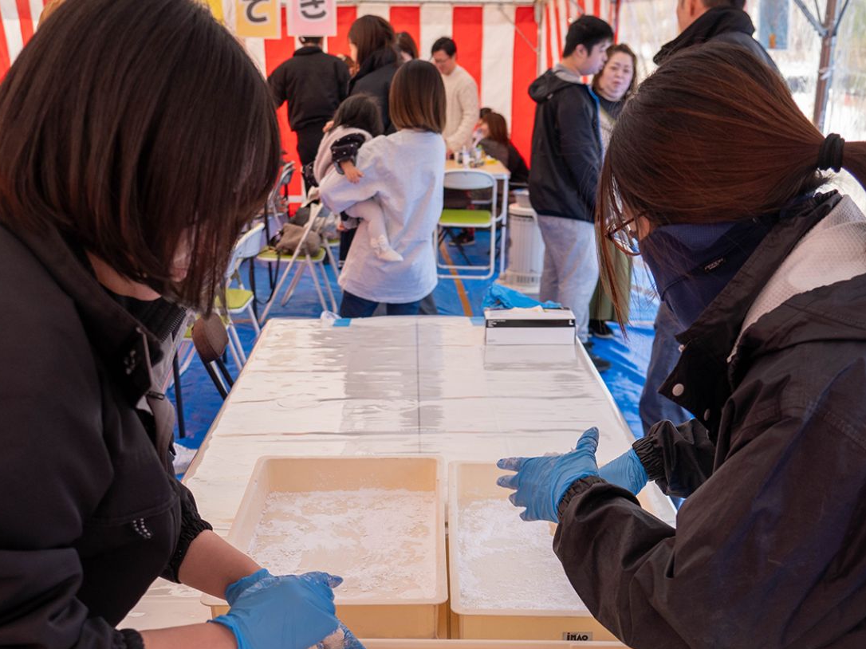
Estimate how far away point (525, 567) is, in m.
1.479
